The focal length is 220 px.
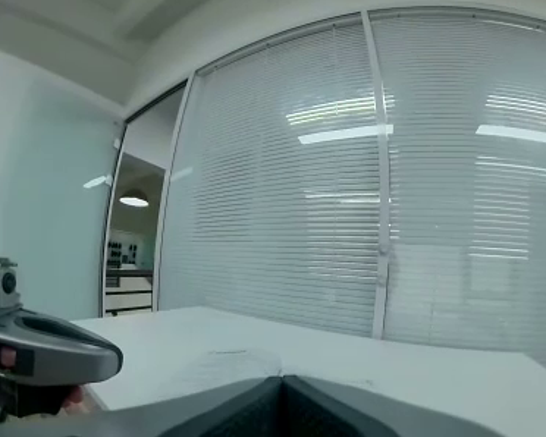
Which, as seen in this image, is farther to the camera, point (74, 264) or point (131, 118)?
point (131, 118)

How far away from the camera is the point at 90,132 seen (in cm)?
150.3

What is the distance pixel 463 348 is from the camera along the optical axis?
444 mm

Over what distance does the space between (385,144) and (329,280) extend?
0.50m

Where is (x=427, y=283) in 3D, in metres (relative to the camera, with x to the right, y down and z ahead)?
(0.454, 0.171, 0.545)

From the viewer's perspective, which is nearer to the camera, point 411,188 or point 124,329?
point 124,329

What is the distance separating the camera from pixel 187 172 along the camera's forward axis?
45.64 inches

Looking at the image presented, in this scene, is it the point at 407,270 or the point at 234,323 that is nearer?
the point at 407,270

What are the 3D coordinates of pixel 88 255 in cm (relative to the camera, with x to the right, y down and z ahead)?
(-144.3, 22.0, 144.4)

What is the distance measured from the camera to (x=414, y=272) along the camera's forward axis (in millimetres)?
572

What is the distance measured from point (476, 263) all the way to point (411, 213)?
24.3 centimetres

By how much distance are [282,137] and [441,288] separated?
79.5 centimetres

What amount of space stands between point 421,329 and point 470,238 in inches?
12.05

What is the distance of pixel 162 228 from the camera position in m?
1.14

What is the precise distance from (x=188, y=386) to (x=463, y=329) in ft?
2.34

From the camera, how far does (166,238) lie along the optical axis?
1120 mm

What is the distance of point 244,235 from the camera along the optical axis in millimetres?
897

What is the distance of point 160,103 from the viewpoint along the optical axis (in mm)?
1587

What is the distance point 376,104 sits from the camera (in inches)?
29.81

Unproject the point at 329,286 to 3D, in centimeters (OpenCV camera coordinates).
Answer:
(18.7, 22.0, 68.9)

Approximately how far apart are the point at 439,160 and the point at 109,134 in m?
2.22

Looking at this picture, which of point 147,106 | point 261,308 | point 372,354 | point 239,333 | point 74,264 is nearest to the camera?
point 372,354

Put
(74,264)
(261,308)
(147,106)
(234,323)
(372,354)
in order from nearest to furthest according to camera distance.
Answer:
(372,354) < (234,323) < (261,308) < (74,264) < (147,106)
